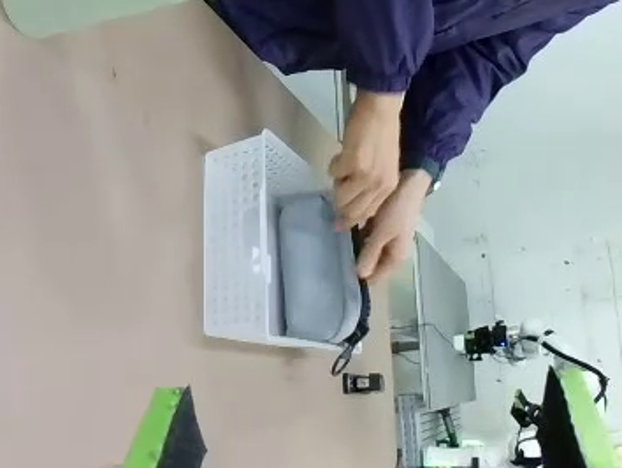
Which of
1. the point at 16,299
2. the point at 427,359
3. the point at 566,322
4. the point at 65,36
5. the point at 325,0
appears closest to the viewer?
the point at 16,299

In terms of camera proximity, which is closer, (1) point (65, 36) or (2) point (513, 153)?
(1) point (65, 36)

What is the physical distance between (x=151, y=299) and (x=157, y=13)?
0.286 meters

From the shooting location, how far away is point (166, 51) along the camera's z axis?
1.997ft

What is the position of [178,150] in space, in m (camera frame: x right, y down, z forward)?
(-0.131, -0.082, 0.612)

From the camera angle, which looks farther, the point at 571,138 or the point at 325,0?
the point at 571,138

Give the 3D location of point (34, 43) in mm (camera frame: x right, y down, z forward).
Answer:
(-209, -142, 432)

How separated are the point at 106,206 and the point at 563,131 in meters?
3.455

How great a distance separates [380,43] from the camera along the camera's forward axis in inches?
23.94

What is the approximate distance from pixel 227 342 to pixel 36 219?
0.934 feet

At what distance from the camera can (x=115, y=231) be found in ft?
1.657

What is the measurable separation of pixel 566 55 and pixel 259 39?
2598 millimetres

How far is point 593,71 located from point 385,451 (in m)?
2.601

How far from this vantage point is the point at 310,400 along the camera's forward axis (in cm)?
83.3

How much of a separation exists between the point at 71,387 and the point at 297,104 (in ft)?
2.033

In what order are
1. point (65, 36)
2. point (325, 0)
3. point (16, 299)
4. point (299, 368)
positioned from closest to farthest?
point (16, 299) → point (65, 36) → point (325, 0) → point (299, 368)

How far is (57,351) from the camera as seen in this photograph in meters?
0.422

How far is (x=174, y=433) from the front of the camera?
120 millimetres

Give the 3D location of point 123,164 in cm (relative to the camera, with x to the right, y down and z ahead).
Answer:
(-16.1, -5.9, 52.6)

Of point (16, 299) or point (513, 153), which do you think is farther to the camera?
point (513, 153)

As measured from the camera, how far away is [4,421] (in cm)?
36.4

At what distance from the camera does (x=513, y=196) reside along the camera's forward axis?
3.635 metres

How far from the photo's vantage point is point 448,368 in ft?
7.492
